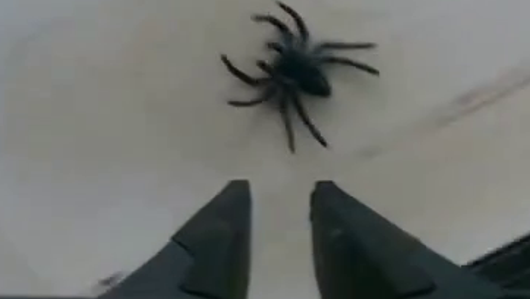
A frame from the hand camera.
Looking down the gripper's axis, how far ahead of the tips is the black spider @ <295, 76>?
14 millimeters
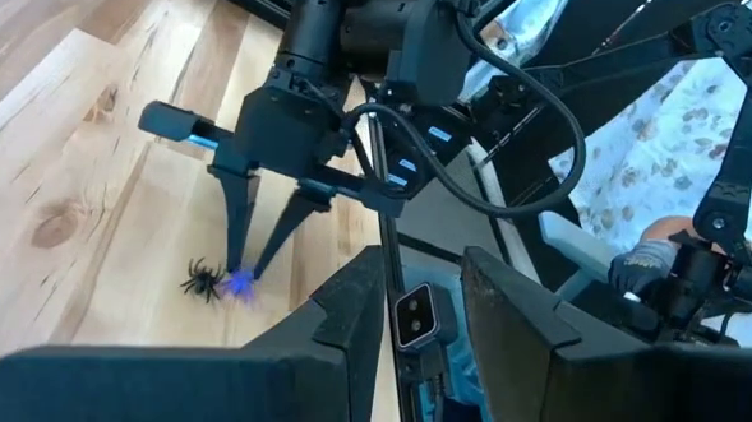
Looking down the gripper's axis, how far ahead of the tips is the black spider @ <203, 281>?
153 millimeters
